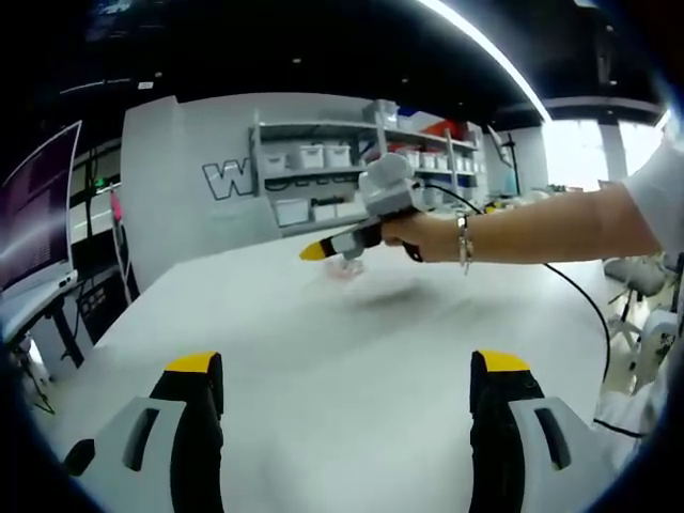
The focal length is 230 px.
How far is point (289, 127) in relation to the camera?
92.47 inches

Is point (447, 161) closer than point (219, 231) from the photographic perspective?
No

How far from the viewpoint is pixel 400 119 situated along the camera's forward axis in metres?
3.398

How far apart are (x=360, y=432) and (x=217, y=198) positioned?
10.206 ft

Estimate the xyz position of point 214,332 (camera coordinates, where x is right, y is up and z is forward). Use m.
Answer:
(-0.194, -0.110, 0.277)

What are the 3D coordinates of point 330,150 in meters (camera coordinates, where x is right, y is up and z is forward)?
(-0.199, 1.328, 2.571)

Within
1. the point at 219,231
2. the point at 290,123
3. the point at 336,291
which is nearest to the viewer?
the point at 336,291

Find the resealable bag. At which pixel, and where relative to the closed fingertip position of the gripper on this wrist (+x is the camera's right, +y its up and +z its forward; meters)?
[344,267], offset (-0.002, 0.031, 0.316)

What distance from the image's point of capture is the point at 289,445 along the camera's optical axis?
0.372 ft

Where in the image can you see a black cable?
[591,300]

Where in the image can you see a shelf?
[321,176]

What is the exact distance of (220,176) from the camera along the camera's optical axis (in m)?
2.534

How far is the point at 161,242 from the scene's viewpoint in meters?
2.181

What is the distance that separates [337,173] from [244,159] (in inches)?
55.80

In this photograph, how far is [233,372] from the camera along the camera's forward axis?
0.640ft

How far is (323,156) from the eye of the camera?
2550mm

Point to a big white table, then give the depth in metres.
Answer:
(353, 363), 0.202 metres

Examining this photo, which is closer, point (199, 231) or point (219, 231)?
point (219, 231)

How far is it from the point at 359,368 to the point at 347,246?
0.527 ft

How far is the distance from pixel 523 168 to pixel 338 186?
5047mm

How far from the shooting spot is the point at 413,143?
387.0cm
